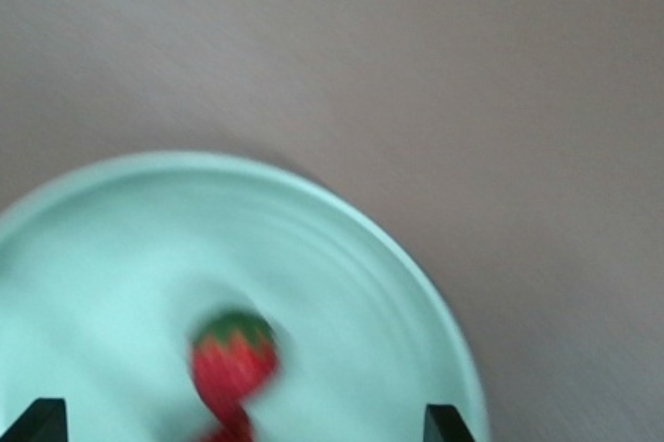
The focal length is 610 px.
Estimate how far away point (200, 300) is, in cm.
22.5
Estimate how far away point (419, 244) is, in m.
0.223
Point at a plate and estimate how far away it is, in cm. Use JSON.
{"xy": [77, 302], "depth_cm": 22.6}
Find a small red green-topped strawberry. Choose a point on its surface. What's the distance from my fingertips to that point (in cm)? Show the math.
Where the fingertips would meet: at (246, 437), depth ≈ 16.4 cm
Small red green-topped strawberry: at (233, 358), depth ≈ 21.6 cm
Ahead = object depth - fingertip depth = 21.6 - 16.4 = 5.2 cm
Right of the fingertips ≈ -0.8 cm
Down from the fingertips ≈ -0.9 cm
Total distance = sqrt(ahead^2 + right^2 + down^2) = sqrt(5.2^2 + (-0.8)^2 + (-0.9)^2) = 5.3 cm
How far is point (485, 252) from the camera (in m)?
0.222
